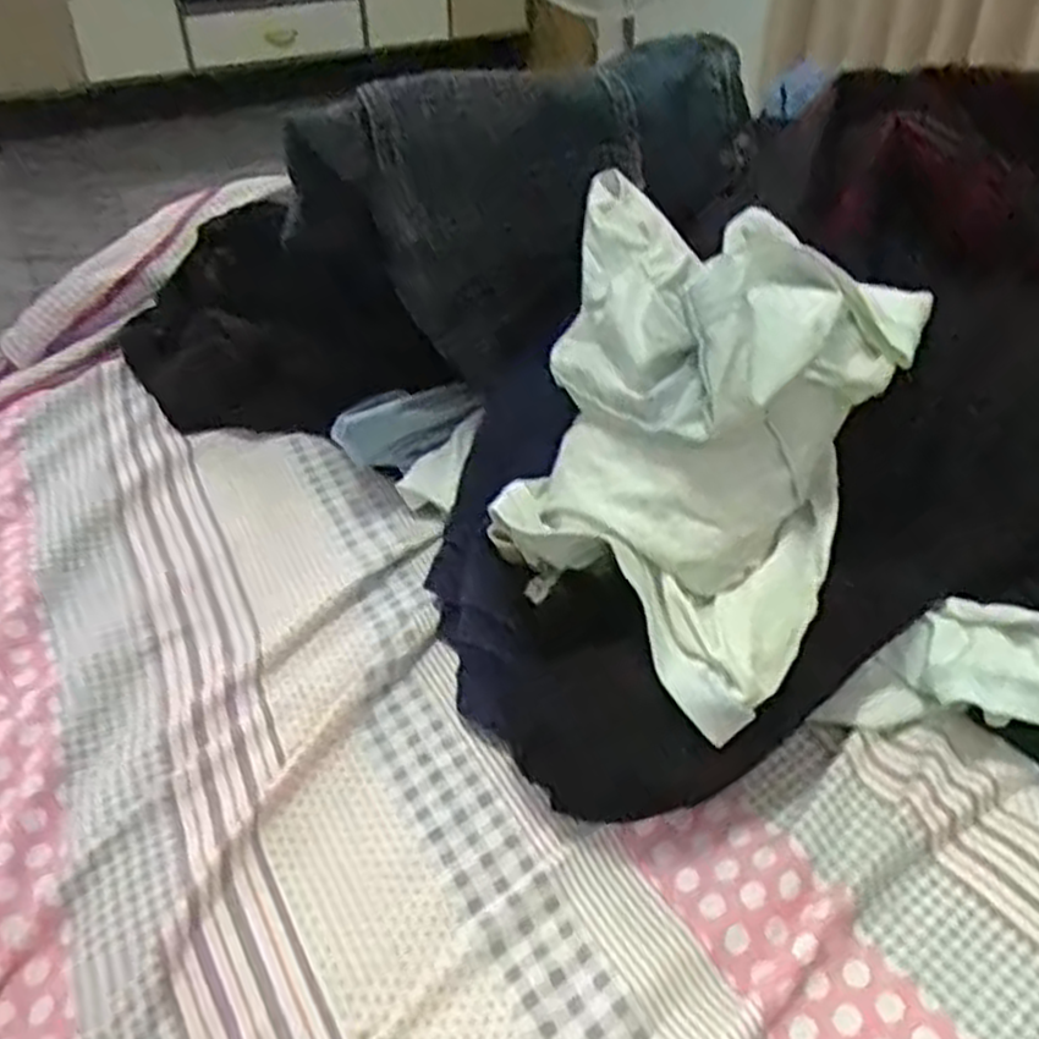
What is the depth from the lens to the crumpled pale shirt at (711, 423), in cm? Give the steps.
Opposite edges: (887, 285), (710, 744)
True size parallel to the image plane ~ 23.2 cm
Size in the image = sqrt((887 - 710)**2 + (744 - 285)**2) = 492 px
Focal length ~ 980 px
Distance from the camera = focal length * true size / size in the image = 980 * 23.2 / 492 = 46.2 cm
